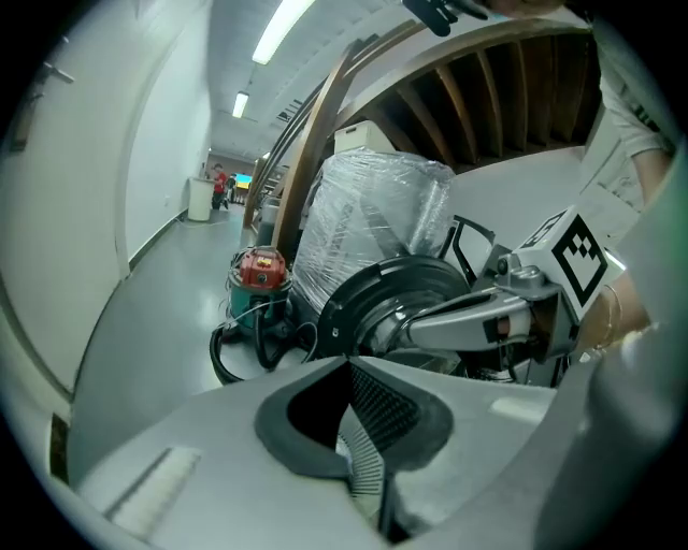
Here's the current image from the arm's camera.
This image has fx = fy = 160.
How far does the surface at column 278, row 272 lie from the point of view of this shot (cm)? 70.4
What distance is the surface at column 333, row 131 from the camera at (cm)? 93.2
camera to the surface at column 235, row 356 distance pls
I need it in cm. 62.1
What's the spatial distance between the surface at column 444, row 220 and the surface at column 278, row 272 (cm)? 76.2
